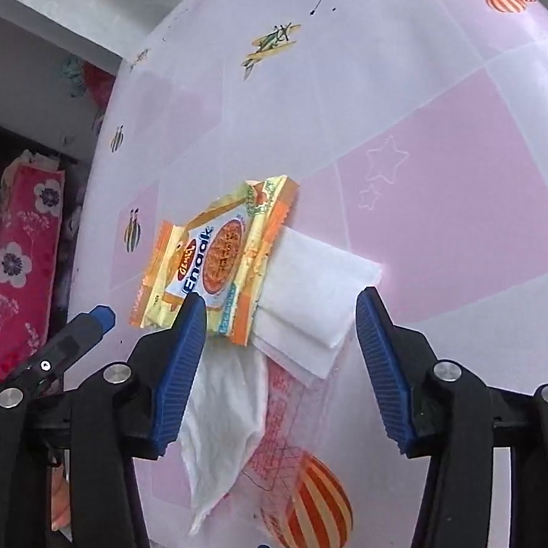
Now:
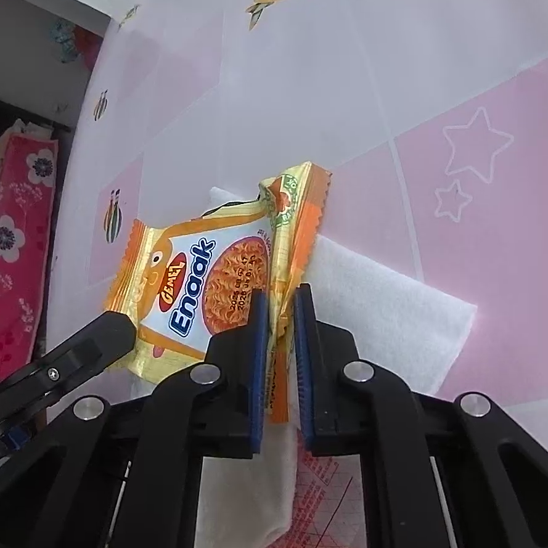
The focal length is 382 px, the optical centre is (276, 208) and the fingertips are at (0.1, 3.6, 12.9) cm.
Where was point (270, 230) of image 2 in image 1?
[246, 215]
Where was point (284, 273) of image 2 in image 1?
[256, 245]
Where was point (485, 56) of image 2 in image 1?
[397, 100]
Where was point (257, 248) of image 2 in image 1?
[235, 227]
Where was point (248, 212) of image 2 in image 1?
[230, 201]
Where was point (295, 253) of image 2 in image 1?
[266, 232]
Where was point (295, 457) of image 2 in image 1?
[266, 380]
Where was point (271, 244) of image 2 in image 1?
[247, 225]
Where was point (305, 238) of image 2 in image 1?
[274, 224]
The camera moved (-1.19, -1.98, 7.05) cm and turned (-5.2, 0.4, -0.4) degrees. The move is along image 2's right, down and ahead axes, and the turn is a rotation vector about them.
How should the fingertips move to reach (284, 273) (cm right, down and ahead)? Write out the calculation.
Match in image 1: (256, 245)
Lens distortion: small
Corrected for the turn = (256, 245) rotated by (5.2, -0.4, 0.4) degrees = (253, 210)
Shift in y = 210 - 273 = -63 px
Pixels from centre = 210 - 208 = 2 px
Depth = (focal length * move down - pixels from centre * move ahead) / shift = (382 * (-1.98) - 2 * 7.05) / (-63) = (-756.36 - 14.1) / (-63) = -770.46 / (-63) = 12.2 cm
Right of the camera = (x - centre x) * depth / focal length = (284 - 276) * 12.2 / 382 = 0.3 cm
Down from the camera = (y - centre y) * depth / focal length = (273 - 208) * 12.2 / 382 = 2.1 cm
Offset = (right, down, depth) - fingertips = (0.3, 2.1, 12.2) - (0.1, 3.6, 12.9) = (0.2, -1.5, -0.7) cm
Between the fingers? maybe
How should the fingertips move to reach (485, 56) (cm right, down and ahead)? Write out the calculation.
Match in image 1: (397, 100)
Lens distortion: too large to triangulate
Depth ~ 11.6 cm
Right of the camera ~ 7.6 cm
Down from the camera ~ -5.6 cm
Offset = (right, down, depth) - fingertips = (7.6, -5.6, 11.6) - (0.1, 3.6, 12.9) = (7.5, -9.2, -1.3) cm
Between the fingers? no
